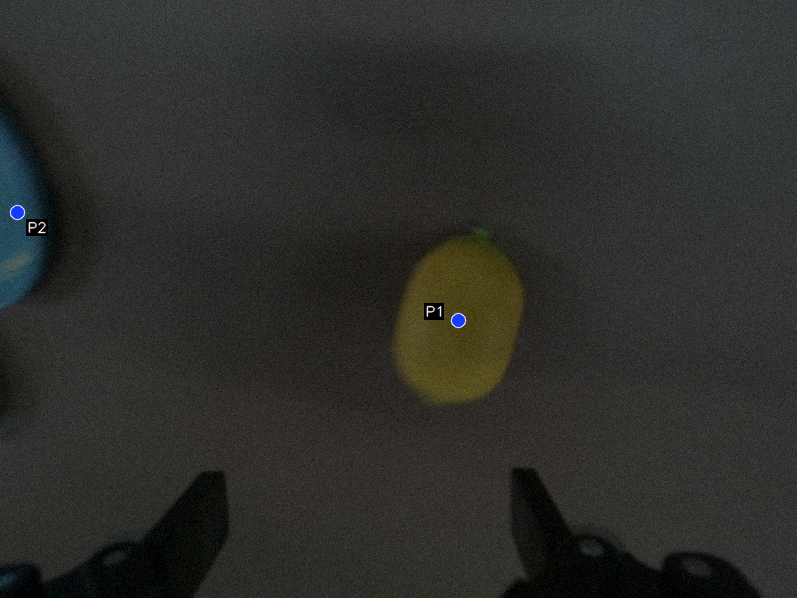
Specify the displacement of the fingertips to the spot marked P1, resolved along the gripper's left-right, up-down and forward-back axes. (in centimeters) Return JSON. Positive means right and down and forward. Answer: {"right_cm": 3.9, "down_cm": -4.1, "forward_cm": 7.8}
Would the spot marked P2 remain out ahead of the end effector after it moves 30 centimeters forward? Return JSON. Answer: {"estimate": false}
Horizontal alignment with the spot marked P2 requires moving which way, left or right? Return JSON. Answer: {"estimate": "left"}
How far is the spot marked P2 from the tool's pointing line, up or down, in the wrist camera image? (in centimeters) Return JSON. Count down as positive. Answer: {"down_cm": -10.1}
